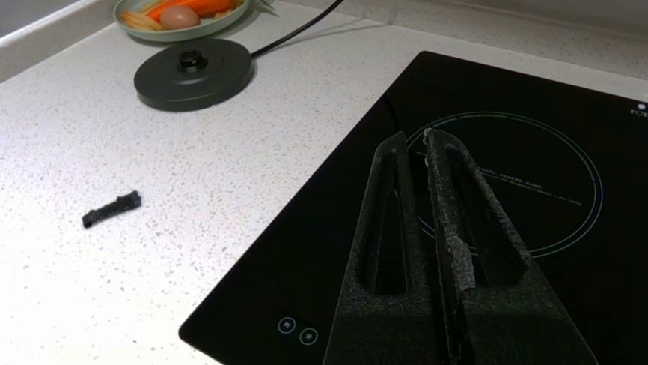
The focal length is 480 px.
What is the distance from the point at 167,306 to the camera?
385mm

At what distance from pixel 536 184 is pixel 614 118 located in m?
0.131

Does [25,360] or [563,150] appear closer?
[25,360]

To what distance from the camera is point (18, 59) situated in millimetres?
655

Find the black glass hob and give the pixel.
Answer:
(578, 240)

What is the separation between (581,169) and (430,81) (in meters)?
0.194

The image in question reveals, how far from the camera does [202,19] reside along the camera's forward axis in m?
0.674

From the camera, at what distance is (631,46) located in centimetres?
48.9

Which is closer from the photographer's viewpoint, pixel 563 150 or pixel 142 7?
pixel 563 150

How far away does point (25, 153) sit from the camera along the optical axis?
541mm

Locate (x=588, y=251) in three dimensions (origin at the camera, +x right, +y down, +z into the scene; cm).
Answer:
(20.6, 5.4, 35.7)

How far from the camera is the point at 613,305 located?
324 mm

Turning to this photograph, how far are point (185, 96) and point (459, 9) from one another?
13.51 inches

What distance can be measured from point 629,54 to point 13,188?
0.648 metres

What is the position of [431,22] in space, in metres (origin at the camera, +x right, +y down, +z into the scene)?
(0.140, -0.207, 0.608)

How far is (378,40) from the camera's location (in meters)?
0.616

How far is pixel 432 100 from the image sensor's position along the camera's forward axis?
0.510 metres

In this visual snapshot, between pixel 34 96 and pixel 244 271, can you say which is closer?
pixel 244 271
